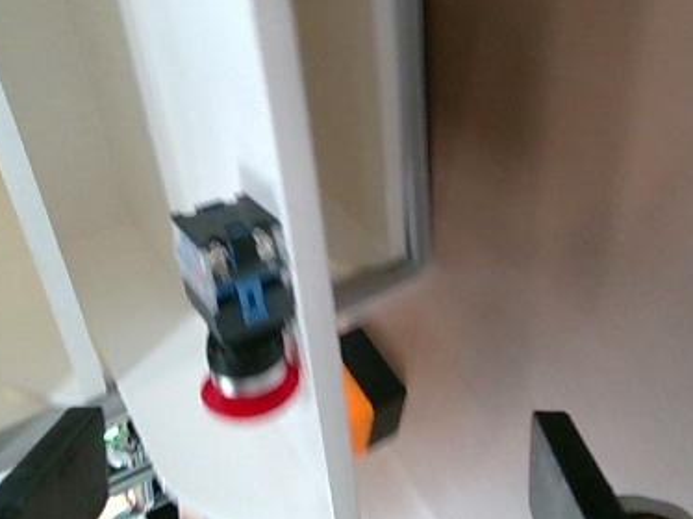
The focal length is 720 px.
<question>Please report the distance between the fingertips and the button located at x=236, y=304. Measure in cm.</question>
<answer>10.0 cm.</answer>
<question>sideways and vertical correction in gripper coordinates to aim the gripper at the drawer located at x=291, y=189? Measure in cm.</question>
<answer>1.1 cm left, 5.4 cm up.</answer>
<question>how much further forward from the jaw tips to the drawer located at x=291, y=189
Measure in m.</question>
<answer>0.053 m.</answer>
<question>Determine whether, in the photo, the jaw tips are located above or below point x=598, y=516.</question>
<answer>Above.</answer>
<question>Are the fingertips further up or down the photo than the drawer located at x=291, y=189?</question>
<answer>Down.</answer>
